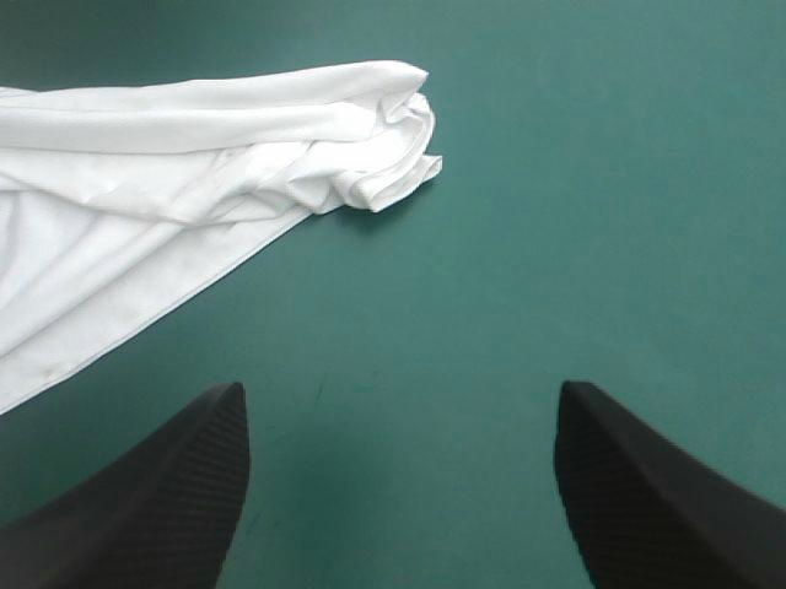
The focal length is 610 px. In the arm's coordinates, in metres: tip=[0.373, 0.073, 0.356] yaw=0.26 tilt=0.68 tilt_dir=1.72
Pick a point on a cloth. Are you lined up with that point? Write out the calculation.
Cloth: at (140, 193)
Where the gripper would land if lowered straight down: (349, 448)
Error right in the image ≈ -0.147 m
Error up in the image ≈ 0.162 m
Image right, in the arm's axes = (cos(yaw), sin(yaw)) = (cos(0.26), sin(0.26)) = (0.966, 0.257)
Image up, in the arm's axes = (-sin(yaw), cos(yaw)) = (-0.257, 0.966)
Move = error right · image right + error up · image up = -0.147 · (0.966, 0.257) + 0.162 · (-0.257, 0.966) = (-0.184, 0.119) m
Target = tip + move = (0.373, 0.073) + (-0.184, 0.119) = (0.189, 0.192) m
Length of the move = √((-0.184)² + 0.119²) = 0.219 m
Lined up (within 0.02 m)? 0.219 ≥ 0.02, so no
